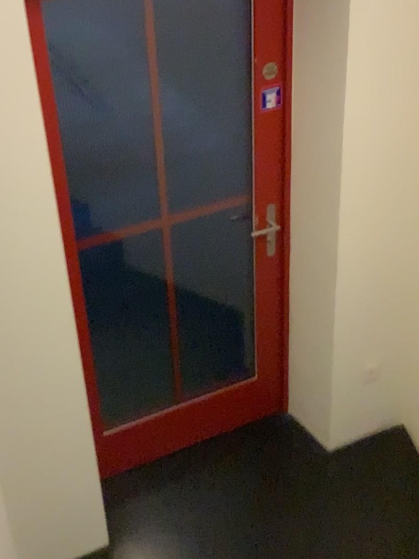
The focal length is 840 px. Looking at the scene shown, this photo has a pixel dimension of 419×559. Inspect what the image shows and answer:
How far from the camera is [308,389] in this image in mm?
3647

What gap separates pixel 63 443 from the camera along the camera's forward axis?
286 cm

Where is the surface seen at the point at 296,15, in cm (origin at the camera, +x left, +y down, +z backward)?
(-29, -90, -288)

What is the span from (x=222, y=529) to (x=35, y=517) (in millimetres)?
751

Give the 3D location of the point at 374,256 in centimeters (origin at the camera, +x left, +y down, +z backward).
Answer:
(-63, -9, -324)

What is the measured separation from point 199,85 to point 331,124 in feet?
3.93

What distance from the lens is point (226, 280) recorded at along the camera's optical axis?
14.5ft

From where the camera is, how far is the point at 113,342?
441 centimetres

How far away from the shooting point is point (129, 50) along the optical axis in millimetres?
4176

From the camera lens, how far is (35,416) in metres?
2.75

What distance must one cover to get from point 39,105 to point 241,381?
1.77 meters

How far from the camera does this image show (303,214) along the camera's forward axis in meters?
3.25

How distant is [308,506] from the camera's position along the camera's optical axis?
336cm

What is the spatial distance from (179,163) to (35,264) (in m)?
1.68

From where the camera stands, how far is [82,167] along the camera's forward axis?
4224 millimetres

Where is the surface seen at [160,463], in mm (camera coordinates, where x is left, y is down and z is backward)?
(212, 790, -3578)
